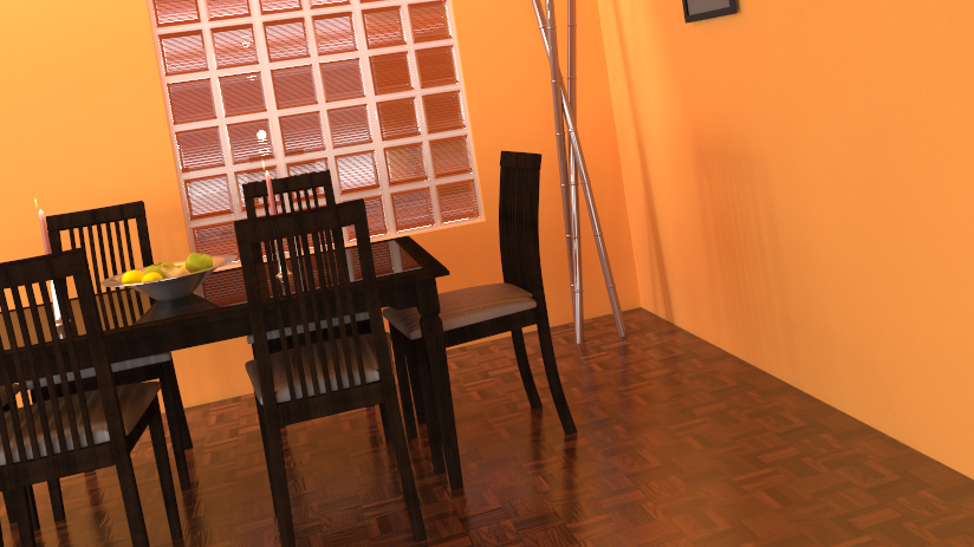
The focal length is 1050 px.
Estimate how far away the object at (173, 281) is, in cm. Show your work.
Opposite edges: (108, 288), (239, 260)
Actual size ≈ 35.1 cm
Size in pixels = √((239 - 108)² + (288 - 260)²) = 134 px
Depth = focal length · actual size / size in pixels = 1050 · 35.1 / 134 = 275.0 cm
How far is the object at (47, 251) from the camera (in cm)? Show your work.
Opposite edges: (36, 200), (59, 334)
Actual size ≈ 33.8 cm
Size in pixels = √((59 - 36)² + (334 - 200)²) = 136 px
Depth = focal length · actual size / size in pixels = 1050 · 33.8 / 136 = 261.0 cm
